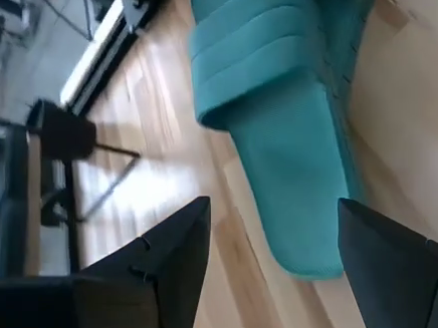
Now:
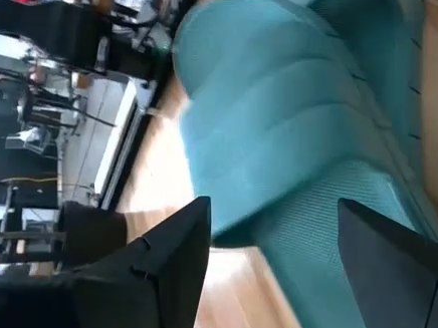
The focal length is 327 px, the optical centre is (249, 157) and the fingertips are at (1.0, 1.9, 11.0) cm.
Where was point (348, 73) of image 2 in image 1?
[314, 23]
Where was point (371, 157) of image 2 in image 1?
[317, 72]
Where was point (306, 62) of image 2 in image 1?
[289, 8]
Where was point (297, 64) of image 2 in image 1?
[282, 8]
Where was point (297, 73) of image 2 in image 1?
[281, 14]
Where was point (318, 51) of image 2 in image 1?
[298, 3]
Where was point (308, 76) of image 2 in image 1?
[288, 17]
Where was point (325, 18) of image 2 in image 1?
out of view
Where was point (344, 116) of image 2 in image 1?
[305, 44]
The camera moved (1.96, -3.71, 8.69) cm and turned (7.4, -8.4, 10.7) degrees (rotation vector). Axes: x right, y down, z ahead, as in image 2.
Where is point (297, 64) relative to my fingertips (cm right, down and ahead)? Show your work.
Match in image 1: (282, 8)
Lens distortion: small, but the shift is too small to rely on once the turn is undone
Depth by eye ≈ 16.0 cm
Right of the camera = (x - centre x) · depth / focal length = (297 - 249) · 16.0 / 327 = 2.3 cm
Down from the camera = (y - centre y) · depth / focal length = (64 - 157) · 16.0 / 327 = -4.6 cm
From the fingertips = (right, down, depth) - fingertips = (2.3, -4.6, 16.0) - (1.0, 1.9, 11.0) = (1.3, -6.5, 5.0) cm
Between the fingers? no
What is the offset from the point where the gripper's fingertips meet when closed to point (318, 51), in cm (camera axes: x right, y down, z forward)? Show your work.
Match in image 1: (298, 3)
Lens distortion: small, but the shift is too small to rely on once the turn is undone
Depth by eye ≈ 16.4 cm
Right of the camera = (x - centre x) · depth / focal length = (318 - 249) · 16.4 / 327 = 3.5 cm
Down from the camera = (y - centre y) · depth / focal length = (51 - 157) · 16.4 / 327 = -5.3 cm
From the fingertips = (right, down, depth) - fingertips = (3.5, -5.3, 16.4) - (1.0, 1.9, 11.0) = (2.5, -7.2, 5.4) cm
Between the fingers? no
